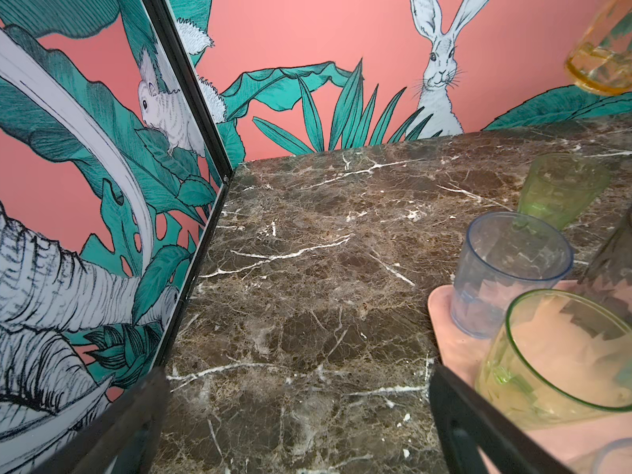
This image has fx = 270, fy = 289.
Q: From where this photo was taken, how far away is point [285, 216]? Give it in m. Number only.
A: 0.551
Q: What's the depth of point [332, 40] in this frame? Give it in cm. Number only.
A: 53.3
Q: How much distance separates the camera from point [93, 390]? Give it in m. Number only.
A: 0.327
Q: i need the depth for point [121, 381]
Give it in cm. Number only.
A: 37.2
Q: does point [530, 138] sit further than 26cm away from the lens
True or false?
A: True
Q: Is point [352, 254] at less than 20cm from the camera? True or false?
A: False
